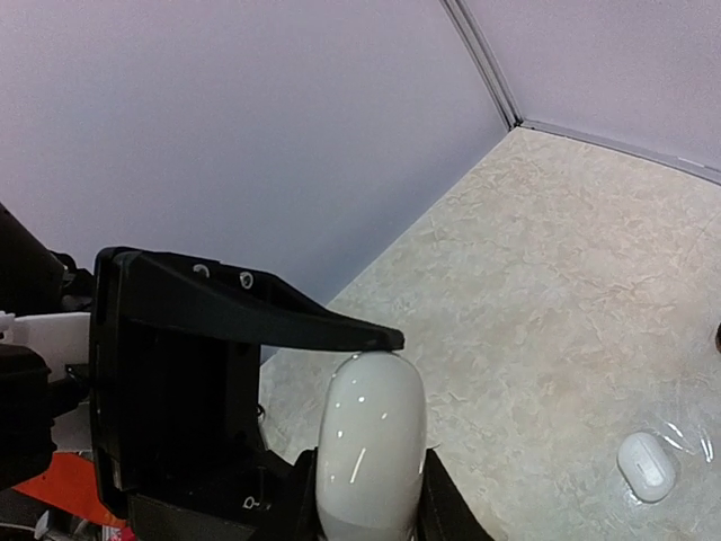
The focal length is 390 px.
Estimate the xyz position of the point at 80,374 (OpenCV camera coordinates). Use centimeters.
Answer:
(-9.7, 3.7, 10.5)

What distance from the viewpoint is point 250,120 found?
0.544 metres

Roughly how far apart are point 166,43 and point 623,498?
2.503ft

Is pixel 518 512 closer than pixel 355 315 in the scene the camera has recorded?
Yes

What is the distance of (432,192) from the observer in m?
0.732

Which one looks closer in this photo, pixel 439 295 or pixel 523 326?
pixel 523 326

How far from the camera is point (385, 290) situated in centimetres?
60.7

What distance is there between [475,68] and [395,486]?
76.5 cm

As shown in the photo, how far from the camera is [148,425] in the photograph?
4.22 inches

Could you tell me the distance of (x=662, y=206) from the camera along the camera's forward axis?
388 millimetres

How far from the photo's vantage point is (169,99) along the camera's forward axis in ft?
1.573

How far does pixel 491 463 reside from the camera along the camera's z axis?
34.2 centimetres

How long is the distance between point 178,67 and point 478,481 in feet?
2.137

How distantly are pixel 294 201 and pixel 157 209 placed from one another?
22.7 cm

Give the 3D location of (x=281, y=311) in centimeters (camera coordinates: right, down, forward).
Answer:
(-2.0, 1.1, 9.4)

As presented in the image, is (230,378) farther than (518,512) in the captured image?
No

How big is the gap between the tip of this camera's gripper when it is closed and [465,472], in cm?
32.2

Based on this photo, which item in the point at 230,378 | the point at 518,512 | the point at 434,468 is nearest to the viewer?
the point at 434,468

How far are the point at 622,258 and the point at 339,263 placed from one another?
48.0cm

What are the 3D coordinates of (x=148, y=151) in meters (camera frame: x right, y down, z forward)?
(-0.321, -0.176, 0.497)

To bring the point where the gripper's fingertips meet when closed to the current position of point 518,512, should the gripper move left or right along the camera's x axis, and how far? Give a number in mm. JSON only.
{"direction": "right", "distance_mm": 147}

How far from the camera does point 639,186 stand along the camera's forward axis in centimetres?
42.9

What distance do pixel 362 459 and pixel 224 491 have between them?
0.273 feet

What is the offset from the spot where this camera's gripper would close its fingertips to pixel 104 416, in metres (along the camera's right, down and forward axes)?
(-0.085, -0.004, 0.006)

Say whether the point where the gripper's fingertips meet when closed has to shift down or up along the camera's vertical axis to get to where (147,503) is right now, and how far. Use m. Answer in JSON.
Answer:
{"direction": "down", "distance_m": 0.022}

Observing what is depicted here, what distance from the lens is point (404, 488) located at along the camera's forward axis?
0.208ft

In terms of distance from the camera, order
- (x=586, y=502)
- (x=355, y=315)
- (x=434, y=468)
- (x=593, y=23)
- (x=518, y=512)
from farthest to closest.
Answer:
1. (x=355, y=315)
2. (x=593, y=23)
3. (x=518, y=512)
4. (x=586, y=502)
5. (x=434, y=468)
